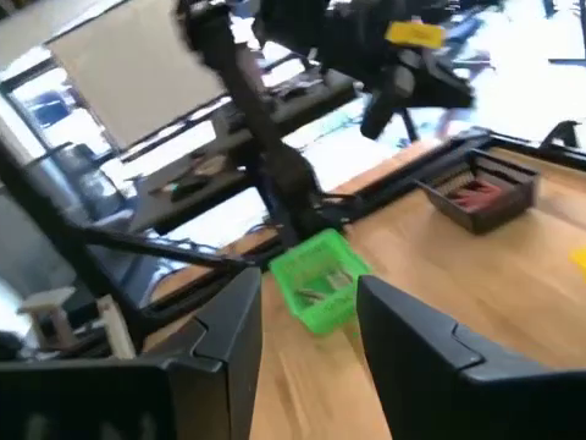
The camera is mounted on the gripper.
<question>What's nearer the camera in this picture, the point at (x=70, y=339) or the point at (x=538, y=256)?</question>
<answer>the point at (x=538, y=256)</answer>
